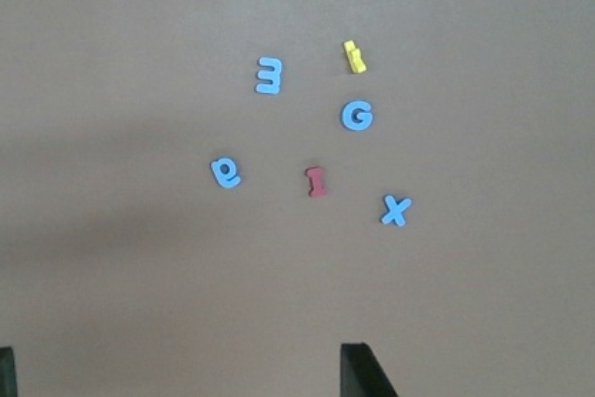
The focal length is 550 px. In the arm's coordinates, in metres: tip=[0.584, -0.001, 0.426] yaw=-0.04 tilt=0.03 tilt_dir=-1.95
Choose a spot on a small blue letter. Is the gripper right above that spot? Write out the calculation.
Small blue letter: pixel (223, 167)
Going straight down, the gripper lands at: (205, 149)
Offset right in the picture ~ 0.018 m
Offset up in the picture ~ -0.019 m
Picture right, in the arm's axes = (cos(yaw), sin(yaw)) = (cos(-0.04), sin(-0.04)) = (0.999, -0.040)
Picture up, in the arm's axes = (-sin(yaw), cos(yaw)) = (0.040, 0.999)
Move = offset right * picture right + offset up * picture up = 0.018 * (0.999, -0.040) + (-0.019) * (0.040, 0.999) = (0.017, -0.020) m
Goal = tip + move = (0.584, -0.001) + (0.017, -0.020) = (0.601, -0.021) m
Length of the move = sqrt(0.017**2 + (-0.020)**2) = 0.026 m
Lined up (within 0.02 m)? 0.026 >= 0.02, so no
